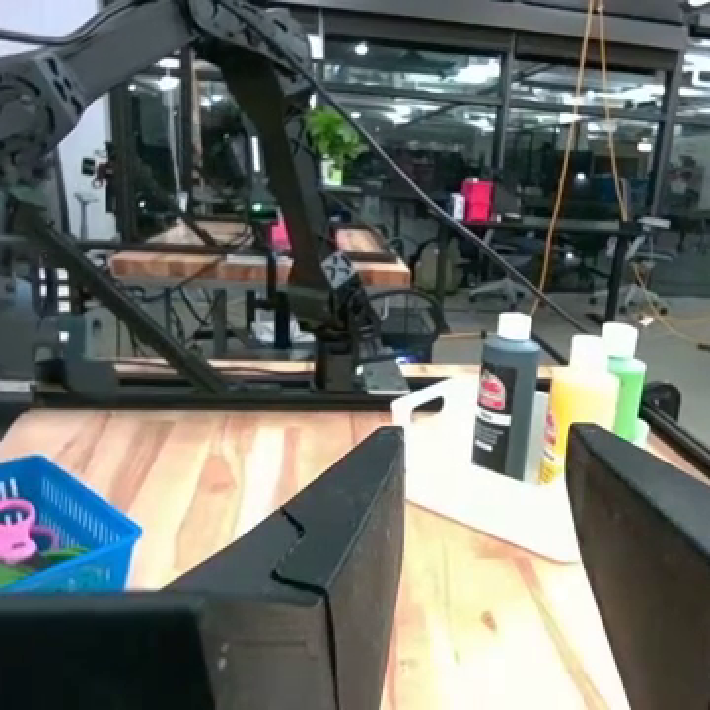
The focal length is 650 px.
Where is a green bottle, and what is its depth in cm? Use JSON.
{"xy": [628, 367], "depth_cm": 50.9}
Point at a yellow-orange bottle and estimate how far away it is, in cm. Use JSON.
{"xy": [584, 383], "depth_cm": 45.3}
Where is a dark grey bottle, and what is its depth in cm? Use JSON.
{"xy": [509, 354], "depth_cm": 53.6}
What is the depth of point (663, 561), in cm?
7.7
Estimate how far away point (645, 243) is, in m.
4.892
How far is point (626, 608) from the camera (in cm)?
9.1
